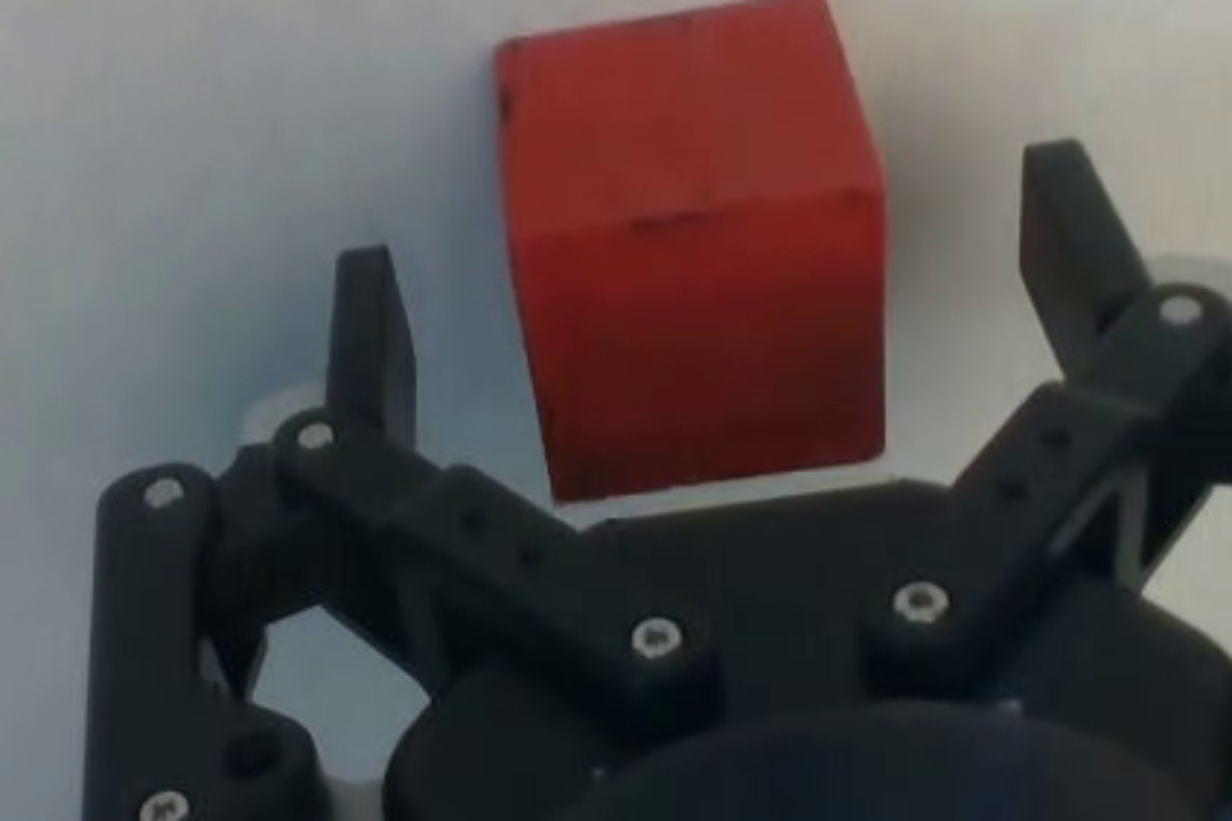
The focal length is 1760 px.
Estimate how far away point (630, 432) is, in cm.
24.9
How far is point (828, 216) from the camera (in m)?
0.226
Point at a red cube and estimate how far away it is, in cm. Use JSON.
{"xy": [694, 179], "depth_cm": 23.0}
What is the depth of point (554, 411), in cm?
24.6
